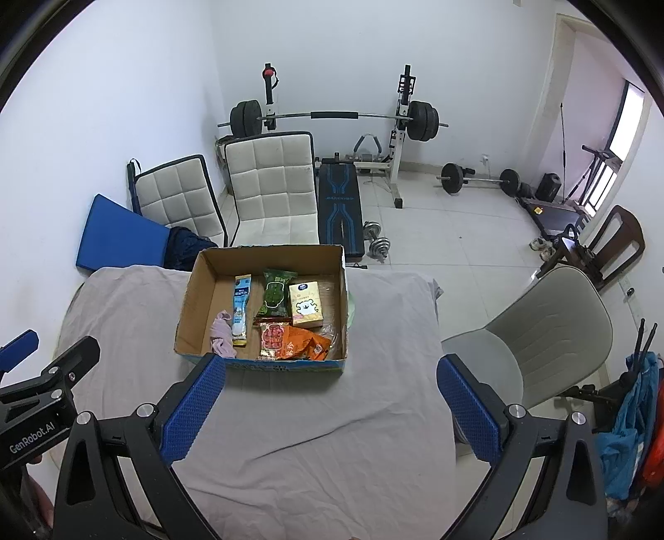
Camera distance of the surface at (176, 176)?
91 centimeters
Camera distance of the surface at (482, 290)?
147 centimeters
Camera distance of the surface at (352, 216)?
161 centimeters
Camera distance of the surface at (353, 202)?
166 centimeters
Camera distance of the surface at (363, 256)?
160 centimeters
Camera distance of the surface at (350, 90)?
159 centimeters
